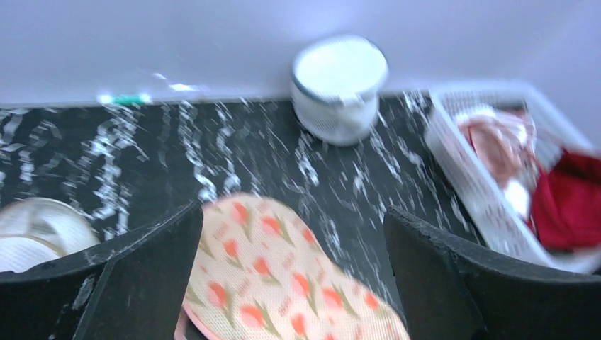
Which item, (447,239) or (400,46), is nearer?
(447,239)

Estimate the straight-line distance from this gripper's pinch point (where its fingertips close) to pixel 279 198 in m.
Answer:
0.334

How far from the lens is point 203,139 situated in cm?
51.7

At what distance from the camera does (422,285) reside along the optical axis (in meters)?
0.102

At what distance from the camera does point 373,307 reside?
37.6 cm

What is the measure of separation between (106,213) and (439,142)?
55.5cm

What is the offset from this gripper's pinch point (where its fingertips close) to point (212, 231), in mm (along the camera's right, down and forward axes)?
(-100, 54, 231)

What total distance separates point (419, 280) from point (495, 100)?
2.121 ft

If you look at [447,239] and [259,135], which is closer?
[447,239]

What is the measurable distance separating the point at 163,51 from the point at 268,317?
1.433 ft

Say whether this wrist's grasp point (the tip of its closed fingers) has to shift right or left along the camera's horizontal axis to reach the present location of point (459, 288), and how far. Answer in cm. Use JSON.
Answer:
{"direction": "right", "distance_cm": 4.5}

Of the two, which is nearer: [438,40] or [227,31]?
[227,31]

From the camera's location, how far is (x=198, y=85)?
56.8 cm

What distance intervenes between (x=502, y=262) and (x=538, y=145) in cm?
67.5

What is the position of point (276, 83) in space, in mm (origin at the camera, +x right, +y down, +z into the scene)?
(-37, -176, 601)

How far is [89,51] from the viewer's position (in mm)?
470

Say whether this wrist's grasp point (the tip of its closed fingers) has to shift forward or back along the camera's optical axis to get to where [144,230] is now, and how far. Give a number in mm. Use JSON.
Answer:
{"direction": "back", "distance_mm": 44}

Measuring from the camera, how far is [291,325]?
0.342 metres

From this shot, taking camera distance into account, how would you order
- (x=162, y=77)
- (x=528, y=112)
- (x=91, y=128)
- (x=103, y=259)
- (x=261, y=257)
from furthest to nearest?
(x=528, y=112), (x=162, y=77), (x=91, y=128), (x=261, y=257), (x=103, y=259)

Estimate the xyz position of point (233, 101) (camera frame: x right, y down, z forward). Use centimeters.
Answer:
(-11.6, -13.5, 57.9)

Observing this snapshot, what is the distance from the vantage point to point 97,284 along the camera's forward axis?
0.072 metres

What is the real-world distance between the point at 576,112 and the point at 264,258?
720 mm

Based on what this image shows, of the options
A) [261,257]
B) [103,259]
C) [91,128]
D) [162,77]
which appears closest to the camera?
[103,259]

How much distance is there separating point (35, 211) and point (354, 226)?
41.9 cm

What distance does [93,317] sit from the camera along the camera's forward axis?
0.071 meters

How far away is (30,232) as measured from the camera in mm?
362

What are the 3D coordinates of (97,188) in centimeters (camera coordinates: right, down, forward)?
(-28.3, 2.2, 43.4)
